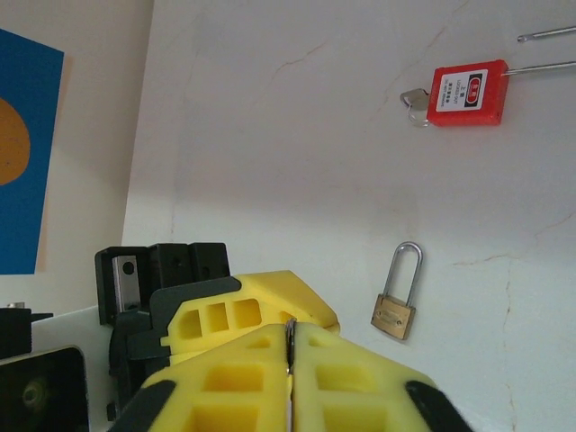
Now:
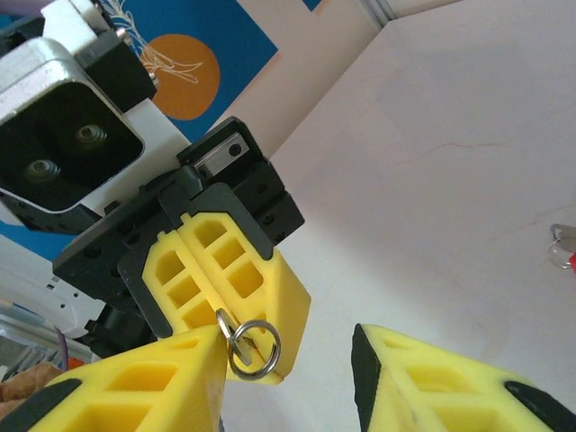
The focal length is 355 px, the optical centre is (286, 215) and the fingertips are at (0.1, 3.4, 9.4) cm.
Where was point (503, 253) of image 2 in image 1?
[378, 139]
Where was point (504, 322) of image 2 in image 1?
[411, 196]
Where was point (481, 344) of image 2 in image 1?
[403, 226]
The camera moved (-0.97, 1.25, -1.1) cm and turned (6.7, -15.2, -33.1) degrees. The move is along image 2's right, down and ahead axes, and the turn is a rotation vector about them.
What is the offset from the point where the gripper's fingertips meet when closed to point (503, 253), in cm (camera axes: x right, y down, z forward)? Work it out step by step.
Match in image 1: (378, 139)
Lens distortion: small
Corrected for the turn = (378, 139) rotated by (-6.7, 15.2, 33.1) degrees = (501, 271)
Parallax in y = 271 - 253 = 18 px
Pixels from centre = 271 - 215 = 56 px
Depth = (focal length * move down - pixels from centre * move ahead) / parallax = (355 * 1.25 - 56 * (-1.1)) / 18 = (443.75 - (-61.6)) / 18 = 505.35 / 18 = 28.1 cm
Right of the camera: about 17.4 cm
Down from the camera: about 3.0 cm
Offset = (right, down, depth) - fingertips = (17.4, 3.0, 28.1) - (0.1, 3.4, 9.4) = (17.3, -0.4, 18.7) cm
Would closing now pinch that exact spot? no
